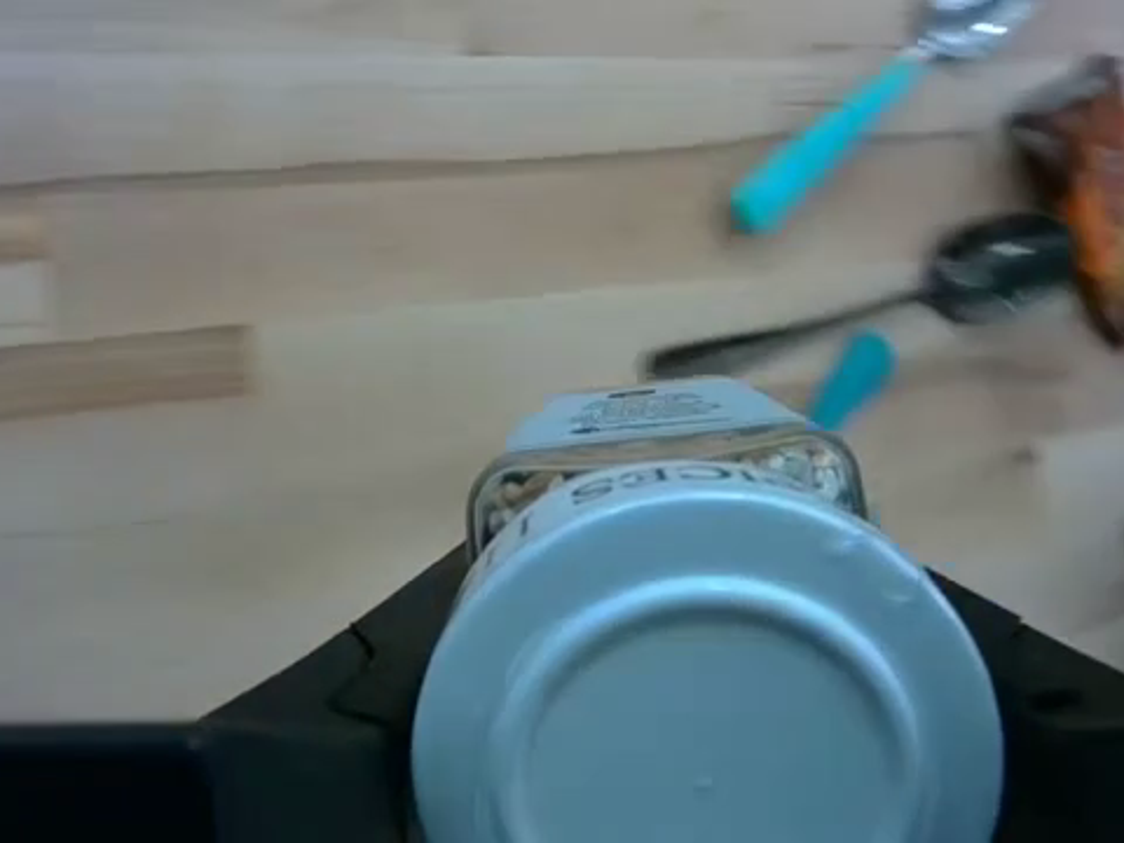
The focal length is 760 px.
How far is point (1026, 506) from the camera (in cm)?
33.8
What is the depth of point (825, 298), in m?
0.309
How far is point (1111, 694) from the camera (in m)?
0.061
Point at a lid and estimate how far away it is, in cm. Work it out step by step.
Pixel: (708, 682)
Opposite edges: (436, 652), (975, 652)
Span in pixels = 975 - 436 = 539 px
Actual span ≈ 4.4 cm
Distance = focal length × actual span / span in pixels = 760 × 4.4 / 539 = 6.2 cm
